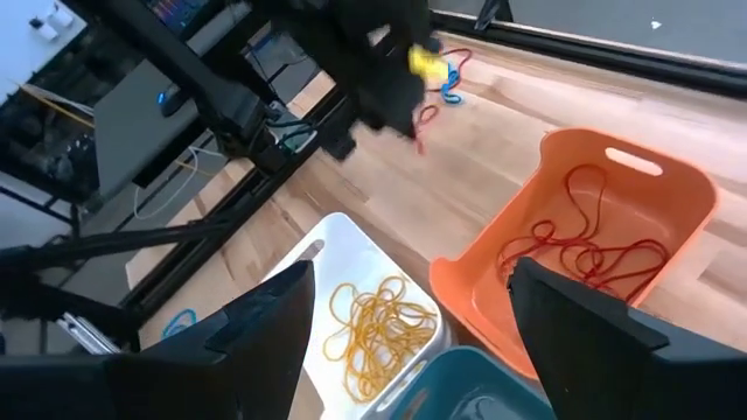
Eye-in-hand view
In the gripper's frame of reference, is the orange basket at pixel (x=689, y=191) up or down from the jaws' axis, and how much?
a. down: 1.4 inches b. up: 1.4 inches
a. down: 1.4 inches
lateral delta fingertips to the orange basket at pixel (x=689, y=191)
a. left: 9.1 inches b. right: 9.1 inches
b. right: 9.1 inches
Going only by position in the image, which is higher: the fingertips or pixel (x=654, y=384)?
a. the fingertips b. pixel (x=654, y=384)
a. the fingertips
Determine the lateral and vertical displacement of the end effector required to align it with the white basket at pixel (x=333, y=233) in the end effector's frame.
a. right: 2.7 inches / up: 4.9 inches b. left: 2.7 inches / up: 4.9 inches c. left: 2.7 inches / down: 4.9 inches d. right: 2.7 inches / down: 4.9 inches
c. left: 2.7 inches / down: 4.9 inches
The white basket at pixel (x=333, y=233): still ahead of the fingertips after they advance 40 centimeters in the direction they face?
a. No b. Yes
a. No
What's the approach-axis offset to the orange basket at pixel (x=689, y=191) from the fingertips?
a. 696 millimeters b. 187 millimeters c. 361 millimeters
b. 187 millimeters
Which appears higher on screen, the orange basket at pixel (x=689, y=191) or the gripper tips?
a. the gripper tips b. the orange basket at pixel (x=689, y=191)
b. the orange basket at pixel (x=689, y=191)
